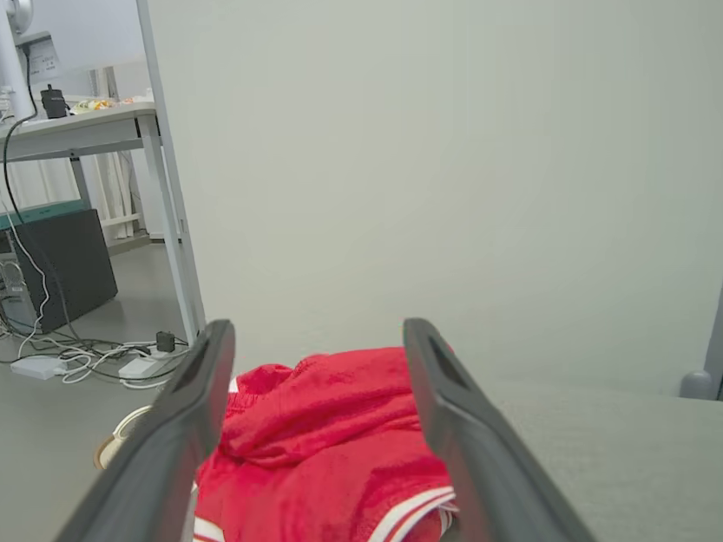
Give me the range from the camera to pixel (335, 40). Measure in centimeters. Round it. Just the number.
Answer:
72
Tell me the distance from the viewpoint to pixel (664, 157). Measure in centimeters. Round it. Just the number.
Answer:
64
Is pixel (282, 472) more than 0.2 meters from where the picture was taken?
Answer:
yep
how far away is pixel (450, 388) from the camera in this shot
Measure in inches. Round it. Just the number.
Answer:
3
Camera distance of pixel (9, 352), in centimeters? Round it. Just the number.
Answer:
150
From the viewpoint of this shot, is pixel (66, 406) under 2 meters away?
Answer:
yep
